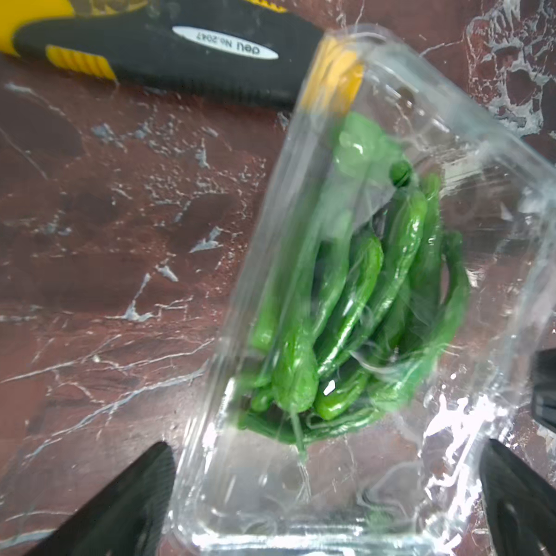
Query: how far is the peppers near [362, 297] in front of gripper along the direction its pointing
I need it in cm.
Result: 5.3 centimetres
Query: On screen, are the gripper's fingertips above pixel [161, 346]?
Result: no
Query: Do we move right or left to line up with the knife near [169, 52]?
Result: left
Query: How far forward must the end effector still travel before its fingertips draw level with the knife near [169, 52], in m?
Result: 0.073 metres
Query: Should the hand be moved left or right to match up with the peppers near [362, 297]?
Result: right
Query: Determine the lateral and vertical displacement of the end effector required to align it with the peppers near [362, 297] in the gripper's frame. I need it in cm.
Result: right: 1.6 centimetres, up: 2.1 centimetres
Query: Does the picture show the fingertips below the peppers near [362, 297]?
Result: yes
